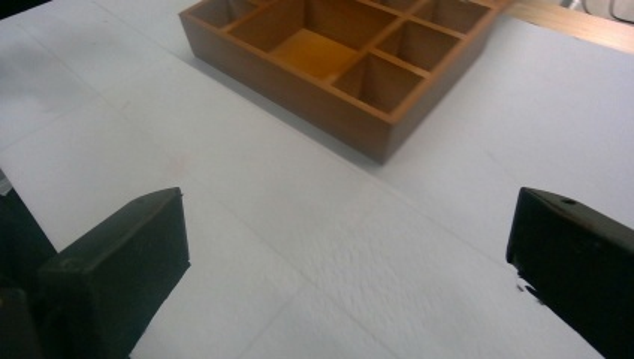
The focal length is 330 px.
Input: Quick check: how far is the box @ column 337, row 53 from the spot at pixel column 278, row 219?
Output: Approximately 21.1cm
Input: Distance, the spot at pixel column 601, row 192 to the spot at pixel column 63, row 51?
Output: Approximately 57.3cm
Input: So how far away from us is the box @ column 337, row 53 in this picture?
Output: Approximately 36.2cm
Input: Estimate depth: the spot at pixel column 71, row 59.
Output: Approximately 38.3cm
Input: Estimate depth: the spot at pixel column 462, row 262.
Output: Approximately 22.6cm
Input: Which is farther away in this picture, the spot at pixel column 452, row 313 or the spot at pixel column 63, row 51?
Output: The spot at pixel column 63, row 51
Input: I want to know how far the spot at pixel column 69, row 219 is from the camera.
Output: Approximately 26.1cm
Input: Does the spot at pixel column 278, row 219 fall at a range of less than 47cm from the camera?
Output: Yes
